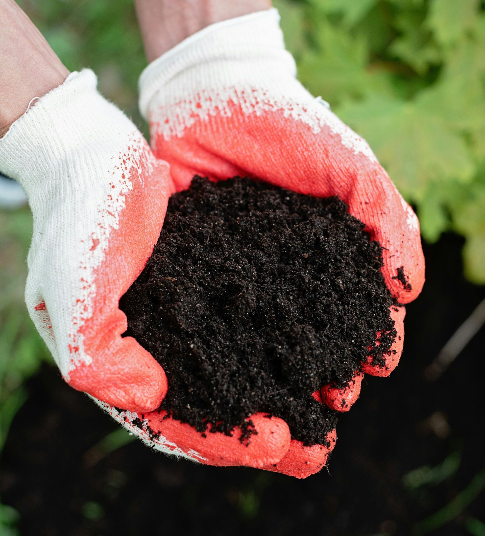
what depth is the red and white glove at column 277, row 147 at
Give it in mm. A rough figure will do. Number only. 334
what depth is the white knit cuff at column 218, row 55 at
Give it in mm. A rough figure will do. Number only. 349
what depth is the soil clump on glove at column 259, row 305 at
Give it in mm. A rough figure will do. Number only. 292
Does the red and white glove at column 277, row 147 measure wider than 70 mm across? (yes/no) yes
